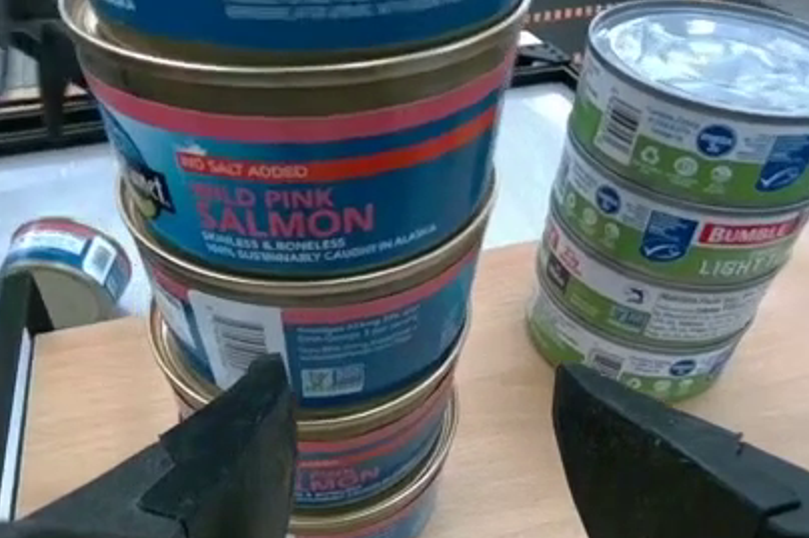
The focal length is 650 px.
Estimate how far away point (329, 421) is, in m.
0.145
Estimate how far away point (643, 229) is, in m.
0.202
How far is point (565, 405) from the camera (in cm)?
9.9
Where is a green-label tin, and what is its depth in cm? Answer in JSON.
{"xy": [687, 243], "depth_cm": 19.8}
